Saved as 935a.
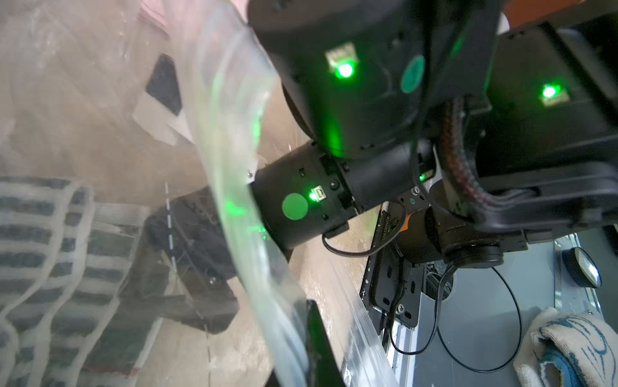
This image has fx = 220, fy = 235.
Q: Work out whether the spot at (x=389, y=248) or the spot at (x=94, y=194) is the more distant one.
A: spot at (x=389, y=248)
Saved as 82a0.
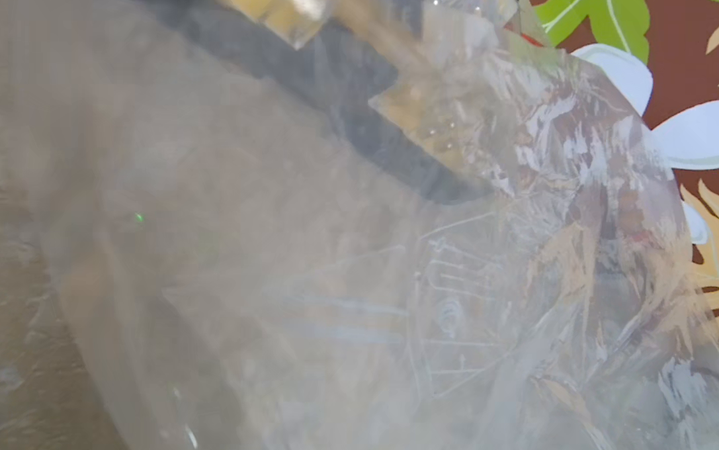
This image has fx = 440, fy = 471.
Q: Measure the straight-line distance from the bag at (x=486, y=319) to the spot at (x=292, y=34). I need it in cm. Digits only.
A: 16.4
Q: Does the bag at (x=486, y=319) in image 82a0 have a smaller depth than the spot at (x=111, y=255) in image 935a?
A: No
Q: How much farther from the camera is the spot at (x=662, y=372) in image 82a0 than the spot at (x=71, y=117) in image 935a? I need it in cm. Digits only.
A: 19.4
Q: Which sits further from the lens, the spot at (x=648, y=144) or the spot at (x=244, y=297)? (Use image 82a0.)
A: spot at (x=648, y=144)
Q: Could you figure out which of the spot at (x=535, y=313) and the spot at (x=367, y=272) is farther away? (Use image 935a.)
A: spot at (x=535, y=313)
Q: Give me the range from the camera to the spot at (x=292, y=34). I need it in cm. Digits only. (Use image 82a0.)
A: 14.1
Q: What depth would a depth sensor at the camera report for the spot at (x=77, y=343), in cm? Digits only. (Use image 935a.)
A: 15.9
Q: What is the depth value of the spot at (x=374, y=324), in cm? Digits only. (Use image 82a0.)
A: 18.0
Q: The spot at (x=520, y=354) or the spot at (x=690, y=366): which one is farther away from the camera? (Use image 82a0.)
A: spot at (x=690, y=366)
